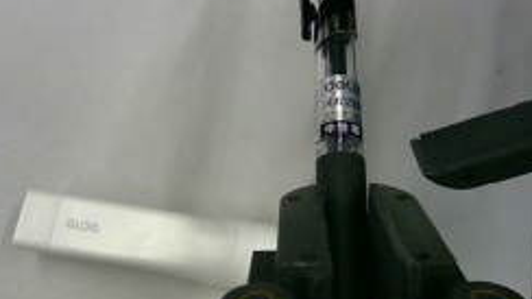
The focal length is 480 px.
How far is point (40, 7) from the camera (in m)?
0.193
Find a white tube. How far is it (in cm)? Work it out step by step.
Pixel: (190, 247)
Edge pixels: (141, 266), (149, 210)
Apparent span = √((149 - 141)² + (266 - 210)²) = 57 px
Real span ≈ 1.8 cm
Distance from the camera = focal length · real span / apparent span = 480 · 1.8 / 57 = 15.2 cm
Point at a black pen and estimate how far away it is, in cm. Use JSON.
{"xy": [332, 18], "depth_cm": 10.8}
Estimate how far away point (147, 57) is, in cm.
19.5
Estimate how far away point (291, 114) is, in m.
0.198
